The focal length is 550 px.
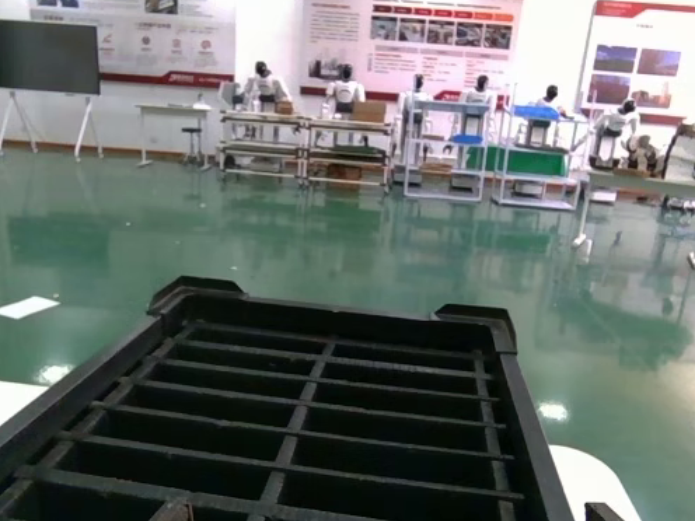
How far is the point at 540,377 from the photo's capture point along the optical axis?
226.9cm

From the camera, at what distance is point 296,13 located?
600.4cm

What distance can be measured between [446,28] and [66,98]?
4.316m

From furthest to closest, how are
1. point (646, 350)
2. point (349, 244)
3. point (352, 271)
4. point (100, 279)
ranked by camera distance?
point (349, 244) > point (352, 271) > point (100, 279) > point (646, 350)

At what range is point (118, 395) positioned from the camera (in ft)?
1.356

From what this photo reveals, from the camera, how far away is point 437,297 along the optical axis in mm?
2985

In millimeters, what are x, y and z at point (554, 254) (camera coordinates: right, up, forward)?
(1532, 45, 4051)

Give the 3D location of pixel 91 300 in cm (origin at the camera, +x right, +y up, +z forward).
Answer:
(-125.6, -19.7, 269.5)

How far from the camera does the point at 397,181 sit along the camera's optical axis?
5.849 meters

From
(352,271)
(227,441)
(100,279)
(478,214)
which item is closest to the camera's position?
(227,441)

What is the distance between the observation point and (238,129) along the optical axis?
19.743 ft

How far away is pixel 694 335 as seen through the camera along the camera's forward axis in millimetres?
2808

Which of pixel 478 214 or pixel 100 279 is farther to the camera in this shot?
pixel 478 214

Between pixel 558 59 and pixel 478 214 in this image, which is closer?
pixel 478 214

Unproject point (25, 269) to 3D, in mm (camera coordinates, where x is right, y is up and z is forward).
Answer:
(-1773, -51, 3024)

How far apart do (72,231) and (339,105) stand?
3.056 metres

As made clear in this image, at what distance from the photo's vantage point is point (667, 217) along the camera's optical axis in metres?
5.695

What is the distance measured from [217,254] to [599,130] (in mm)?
3763

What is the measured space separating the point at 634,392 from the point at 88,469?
2313 millimetres

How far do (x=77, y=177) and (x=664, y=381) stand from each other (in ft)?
17.266

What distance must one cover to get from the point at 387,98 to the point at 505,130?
1352 mm

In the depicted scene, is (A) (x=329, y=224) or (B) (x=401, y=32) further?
(B) (x=401, y=32)

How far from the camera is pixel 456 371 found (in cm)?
47.4
